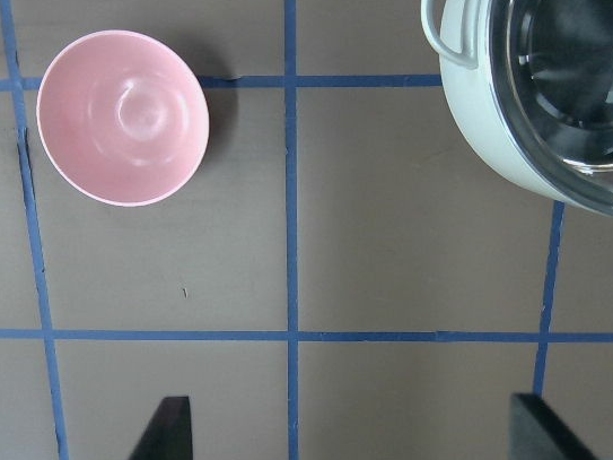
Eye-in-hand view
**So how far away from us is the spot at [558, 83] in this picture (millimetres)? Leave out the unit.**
400

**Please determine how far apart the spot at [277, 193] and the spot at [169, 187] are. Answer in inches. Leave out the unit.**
3.8

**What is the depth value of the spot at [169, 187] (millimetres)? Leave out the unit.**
421

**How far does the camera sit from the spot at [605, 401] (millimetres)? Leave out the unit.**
512

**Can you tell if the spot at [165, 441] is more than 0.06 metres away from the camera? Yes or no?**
yes

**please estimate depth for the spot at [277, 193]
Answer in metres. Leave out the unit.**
0.470

